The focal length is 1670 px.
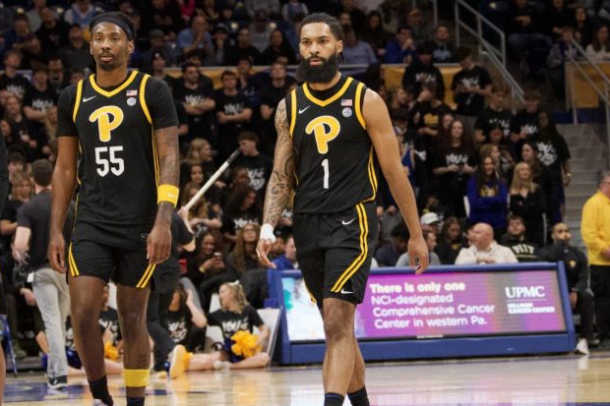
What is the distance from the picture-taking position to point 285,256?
1879 centimetres

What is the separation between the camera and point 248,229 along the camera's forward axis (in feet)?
60.0

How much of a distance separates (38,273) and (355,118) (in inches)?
315

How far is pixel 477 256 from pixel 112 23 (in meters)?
10.7

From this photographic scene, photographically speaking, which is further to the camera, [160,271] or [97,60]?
[160,271]

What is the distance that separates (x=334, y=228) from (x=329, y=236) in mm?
48

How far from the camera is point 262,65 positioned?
2232 cm

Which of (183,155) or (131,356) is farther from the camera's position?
(183,155)

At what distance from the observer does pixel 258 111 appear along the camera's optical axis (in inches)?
827

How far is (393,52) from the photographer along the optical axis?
76.0 ft

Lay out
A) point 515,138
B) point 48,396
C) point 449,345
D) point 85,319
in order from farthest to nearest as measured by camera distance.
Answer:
1. point 515,138
2. point 449,345
3. point 48,396
4. point 85,319

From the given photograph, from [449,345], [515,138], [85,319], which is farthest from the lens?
[515,138]

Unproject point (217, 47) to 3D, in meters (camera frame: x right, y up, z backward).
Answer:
(-1.17, 2.09, -22.40)

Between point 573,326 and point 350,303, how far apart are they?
10.8 m

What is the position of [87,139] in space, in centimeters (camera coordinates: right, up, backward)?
(-115, 34, -880)

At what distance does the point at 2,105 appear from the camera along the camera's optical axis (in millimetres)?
19823

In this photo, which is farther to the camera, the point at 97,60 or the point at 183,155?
the point at 183,155

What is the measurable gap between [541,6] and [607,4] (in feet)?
4.83

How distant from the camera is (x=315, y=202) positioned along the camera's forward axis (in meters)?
8.59

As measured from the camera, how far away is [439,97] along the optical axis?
2220 cm

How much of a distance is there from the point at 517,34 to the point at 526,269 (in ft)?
22.2

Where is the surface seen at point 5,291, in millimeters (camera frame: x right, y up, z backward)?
(-3173, -936, -17736)

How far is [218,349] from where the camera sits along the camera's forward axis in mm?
17584
